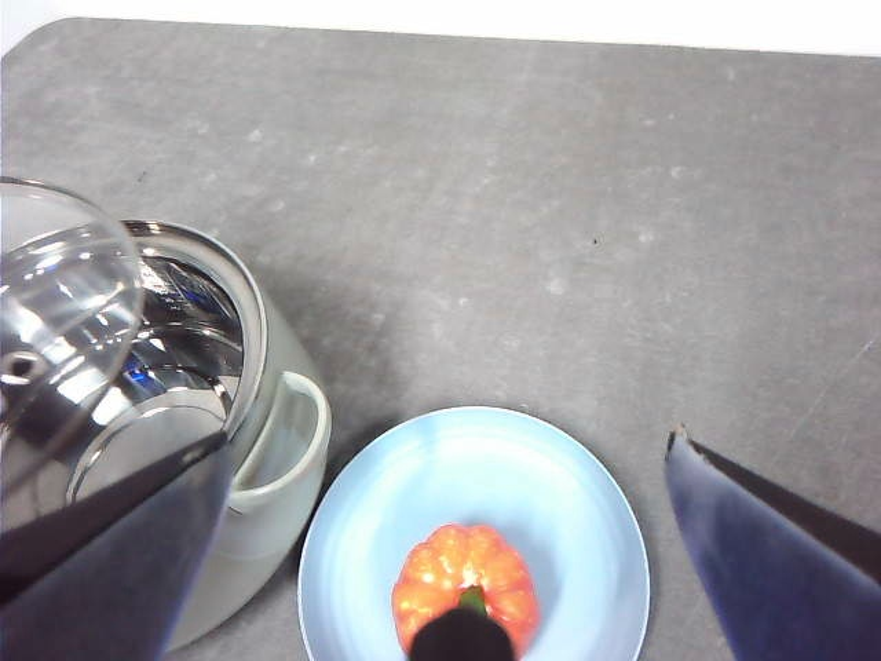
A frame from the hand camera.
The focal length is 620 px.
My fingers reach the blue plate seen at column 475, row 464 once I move 1.7cm to the right, 16.1cm down and 23.7cm forward.
